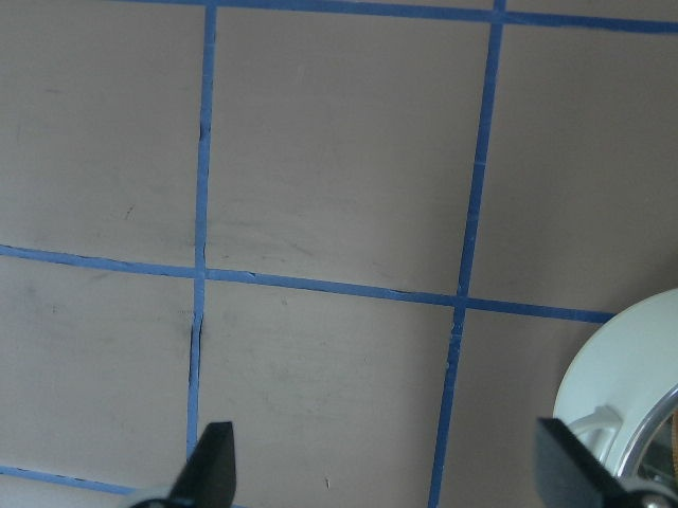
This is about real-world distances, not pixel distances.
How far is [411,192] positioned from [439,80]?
9.4 cm

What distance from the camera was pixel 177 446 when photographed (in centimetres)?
48.7

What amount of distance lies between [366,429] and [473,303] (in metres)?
0.16

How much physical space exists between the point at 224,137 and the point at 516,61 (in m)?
0.26

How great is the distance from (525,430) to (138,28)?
499 mm

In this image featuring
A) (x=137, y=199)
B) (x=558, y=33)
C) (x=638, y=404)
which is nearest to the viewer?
(x=638, y=404)

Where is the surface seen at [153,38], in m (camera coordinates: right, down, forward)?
(-0.167, -0.189, 0.429)

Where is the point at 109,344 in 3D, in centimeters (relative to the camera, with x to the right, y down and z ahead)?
(-22.9, 9.0, 47.9)

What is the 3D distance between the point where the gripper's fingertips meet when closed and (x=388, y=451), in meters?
0.33

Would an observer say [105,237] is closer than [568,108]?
No

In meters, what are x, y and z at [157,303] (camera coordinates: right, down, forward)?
(-0.177, 0.048, 0.466)

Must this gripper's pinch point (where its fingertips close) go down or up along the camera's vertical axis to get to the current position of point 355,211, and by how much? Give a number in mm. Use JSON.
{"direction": "up", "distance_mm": 96}

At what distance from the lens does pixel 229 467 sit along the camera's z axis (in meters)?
0.14

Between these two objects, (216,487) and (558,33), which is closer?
(216,487)

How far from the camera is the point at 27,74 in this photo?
0.45 m

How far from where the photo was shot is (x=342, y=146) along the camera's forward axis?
42.5 centimetres

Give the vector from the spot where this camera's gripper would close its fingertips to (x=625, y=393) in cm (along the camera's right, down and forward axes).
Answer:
(17.6, 3.5, 16.5)

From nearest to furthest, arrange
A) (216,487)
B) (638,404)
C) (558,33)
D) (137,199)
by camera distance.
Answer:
1. (216,487)
2. (638,404)
3. (558,33)
4. (137,199)

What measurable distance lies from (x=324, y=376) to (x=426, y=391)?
3.73 inches

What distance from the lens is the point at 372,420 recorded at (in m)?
0.46

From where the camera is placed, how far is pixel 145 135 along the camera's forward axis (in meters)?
0.44

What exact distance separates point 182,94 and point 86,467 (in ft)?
1.27

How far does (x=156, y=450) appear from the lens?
0.49m

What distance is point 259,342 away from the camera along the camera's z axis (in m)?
0.46

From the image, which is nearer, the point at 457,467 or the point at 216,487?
the point at 216,487

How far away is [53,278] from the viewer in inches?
18.71

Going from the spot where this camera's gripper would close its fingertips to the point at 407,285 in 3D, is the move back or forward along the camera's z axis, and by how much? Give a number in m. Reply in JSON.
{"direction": "forward", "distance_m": 0.277}
